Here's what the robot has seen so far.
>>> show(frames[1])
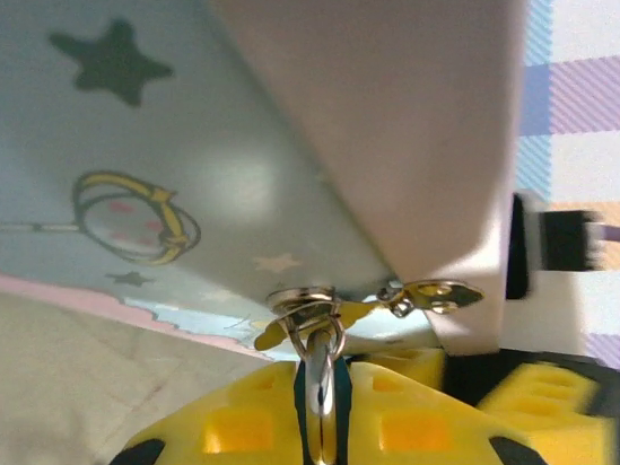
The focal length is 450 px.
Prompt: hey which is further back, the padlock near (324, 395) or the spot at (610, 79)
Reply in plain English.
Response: Ranking the padlock near (324, 395) and the spot at (610, 79) by depth, the farther comes out as the spot at (610, 79).

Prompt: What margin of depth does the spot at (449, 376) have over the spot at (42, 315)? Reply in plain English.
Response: The camera's distance to the spot at (449, 376) is greater than its distance to the spot at (42, 315) by 58 millimeters.

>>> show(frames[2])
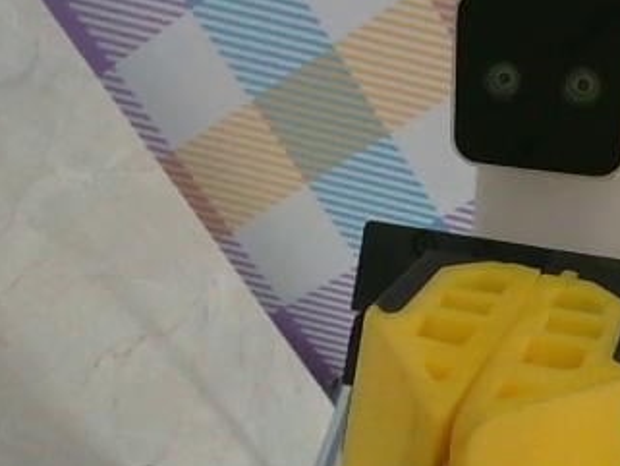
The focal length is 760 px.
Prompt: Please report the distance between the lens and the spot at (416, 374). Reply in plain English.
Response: The range from the camera to the spot at (416, 374) is 116 millimeters.

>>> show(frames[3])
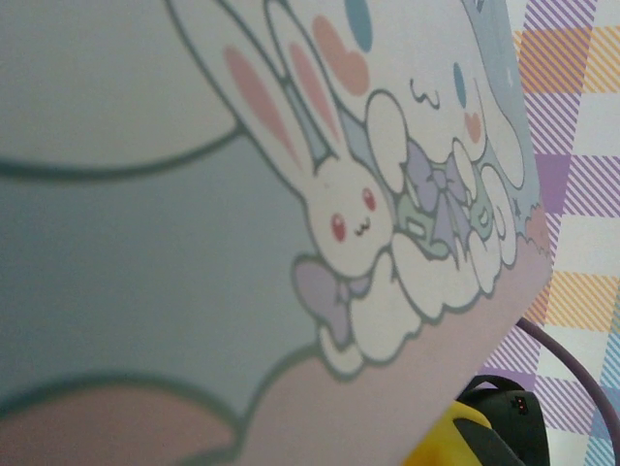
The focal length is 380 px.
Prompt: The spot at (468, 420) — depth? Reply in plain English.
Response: The z-distance from the camera to the spot at (468, 420) is 62 millimeters.

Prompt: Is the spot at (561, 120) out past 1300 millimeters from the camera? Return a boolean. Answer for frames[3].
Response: False

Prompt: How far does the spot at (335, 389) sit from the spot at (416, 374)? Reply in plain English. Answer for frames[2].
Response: The estimated distance from the spot at (335, 389) to the spot at (416, 374) is 622 millimeters.

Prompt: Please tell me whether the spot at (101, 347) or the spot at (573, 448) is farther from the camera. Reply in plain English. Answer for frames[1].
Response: Between the spot at (101, 347) and the spot at (573, 448), the greater distance from the camera belongs to the spot at (101, 347).

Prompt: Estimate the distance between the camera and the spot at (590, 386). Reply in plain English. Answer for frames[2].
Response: The range from the camera to the spot at (590, 386) is 110 millimeters.

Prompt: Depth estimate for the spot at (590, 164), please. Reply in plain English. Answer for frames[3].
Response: The spot at (590, 164) appears at a camera distance of 558 millimeters.

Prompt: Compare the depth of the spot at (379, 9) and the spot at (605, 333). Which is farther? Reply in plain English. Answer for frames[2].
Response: Measured from the camera, the farther of the spot at (379, 9) and the spot at (605, 333) is the spot at (379, 9).

